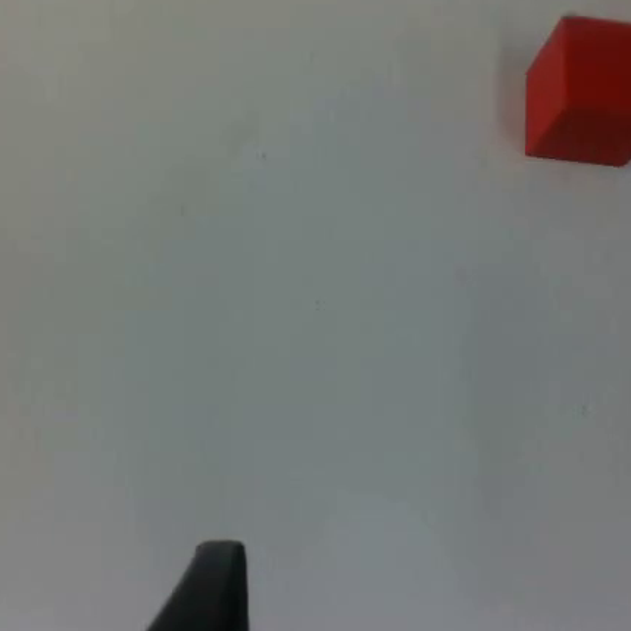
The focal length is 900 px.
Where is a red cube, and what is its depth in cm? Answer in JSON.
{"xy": [597, 91], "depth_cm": 40.8}
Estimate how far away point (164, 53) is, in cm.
45.1
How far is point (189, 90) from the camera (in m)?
0.445
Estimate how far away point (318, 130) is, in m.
0.445
